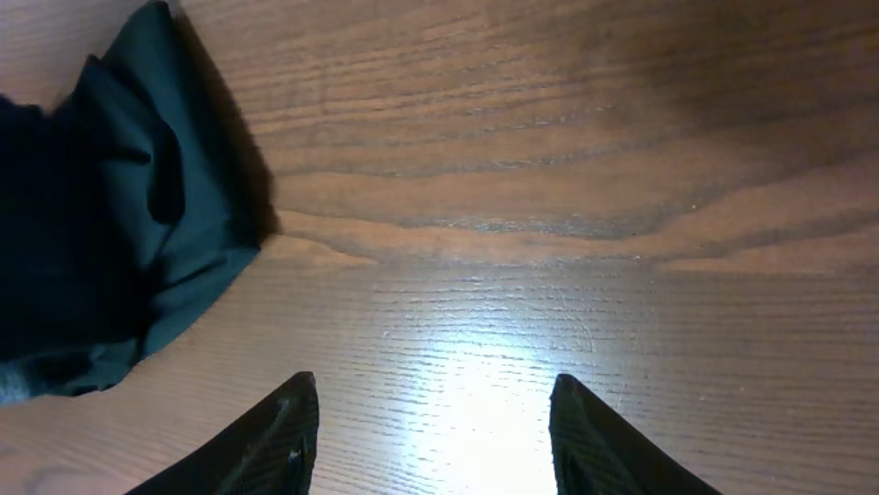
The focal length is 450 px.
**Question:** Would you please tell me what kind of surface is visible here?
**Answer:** It is a brown, slightly shiny surface with a wood grain.

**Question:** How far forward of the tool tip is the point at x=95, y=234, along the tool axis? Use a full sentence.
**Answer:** The point at x=95, y=234 lies ahead of the gripper tips, along the gripper axis, by 193mm.

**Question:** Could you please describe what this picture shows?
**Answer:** A dark, bluish-green piece of folded fabric lies at the left of a brown wood-grain surface, with two black gripper fingers reaching in from the bottom edge and a bright reflection between them.

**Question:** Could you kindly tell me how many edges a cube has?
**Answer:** Twelve edges.

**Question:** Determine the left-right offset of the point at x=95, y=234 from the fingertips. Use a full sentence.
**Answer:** In the left-right direction, the point at x=95, y=234 is displaced from the claw by 224mm to the left.

